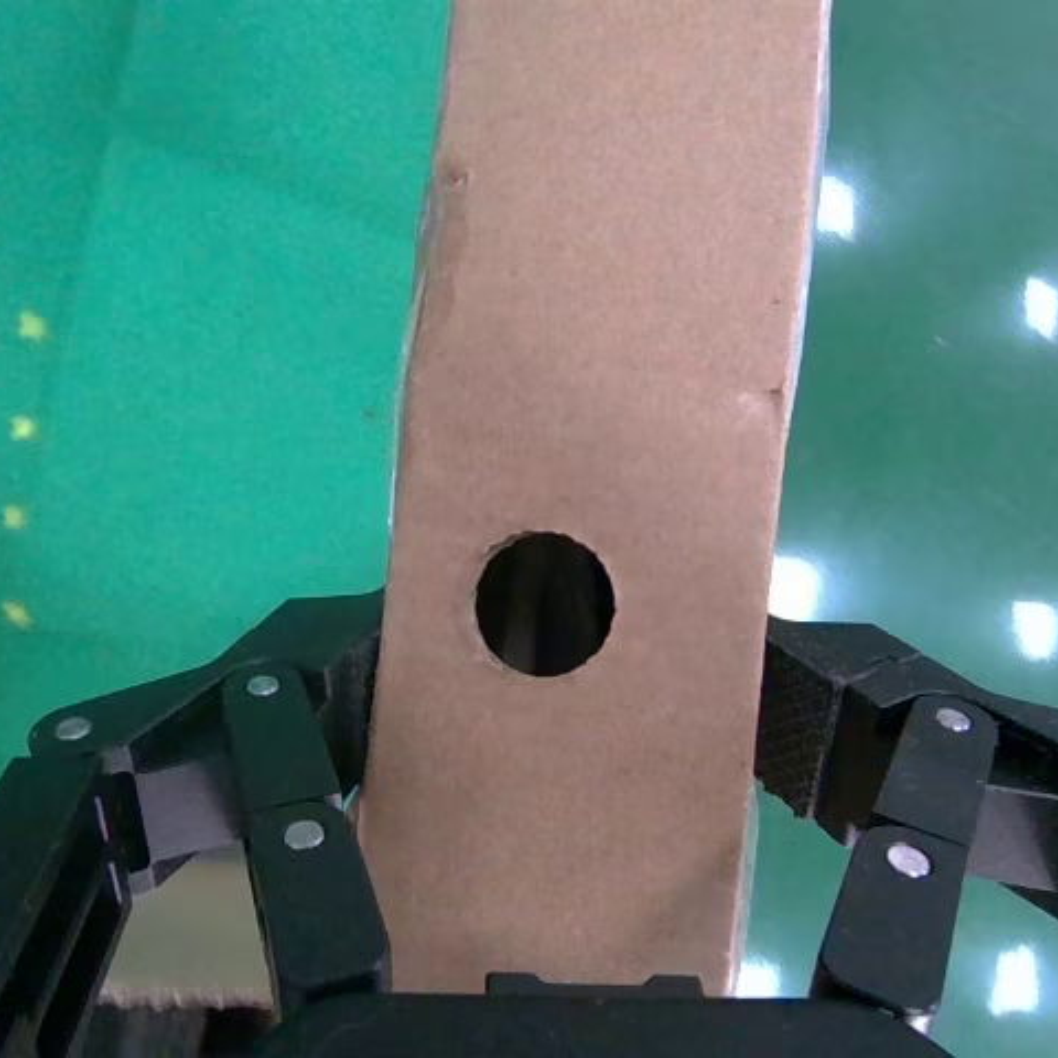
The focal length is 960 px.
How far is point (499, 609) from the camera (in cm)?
12.4
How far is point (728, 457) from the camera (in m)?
0.122
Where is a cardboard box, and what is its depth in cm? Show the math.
Position in the image: (556, 827)
Edge pixels: (399, 474), (777, 510)
Apparent span = √((777 - 399)² + (510 - 474)²) = 380 px
Physical span ≈ 4.8 cm
Depth = focal length × physical span / apparent span = 960 × 4.8 / 380 = 12.1 cm
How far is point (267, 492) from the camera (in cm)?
57.1
